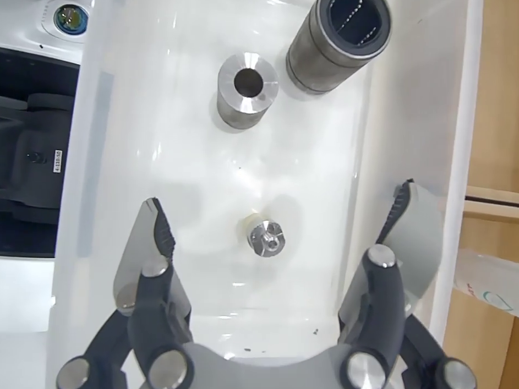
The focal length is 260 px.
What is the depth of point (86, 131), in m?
0.105
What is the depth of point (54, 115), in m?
0.454
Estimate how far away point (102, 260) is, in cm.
19.3
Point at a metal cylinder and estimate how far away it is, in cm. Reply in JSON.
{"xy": [347, 45], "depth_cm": 15.4}
